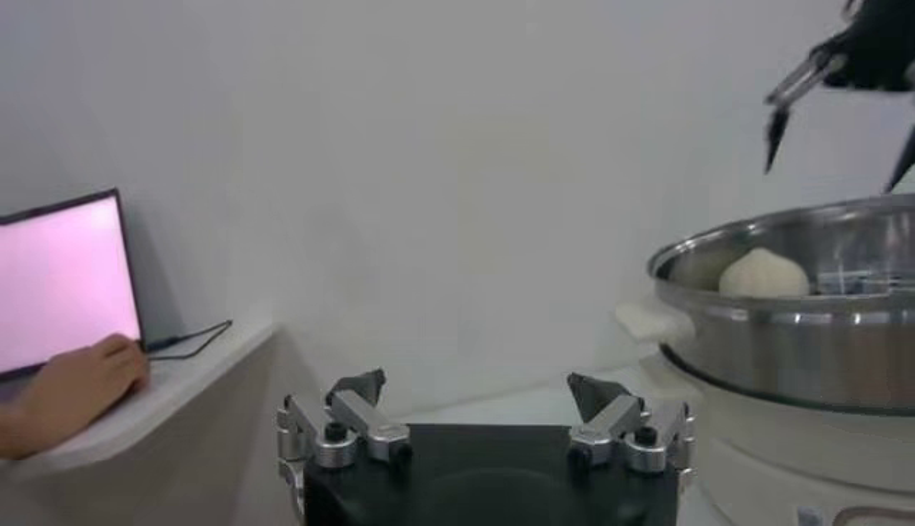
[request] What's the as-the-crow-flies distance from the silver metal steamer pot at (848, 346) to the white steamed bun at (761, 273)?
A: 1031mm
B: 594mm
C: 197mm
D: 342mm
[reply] C
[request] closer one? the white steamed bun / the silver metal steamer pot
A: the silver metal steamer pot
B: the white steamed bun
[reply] A
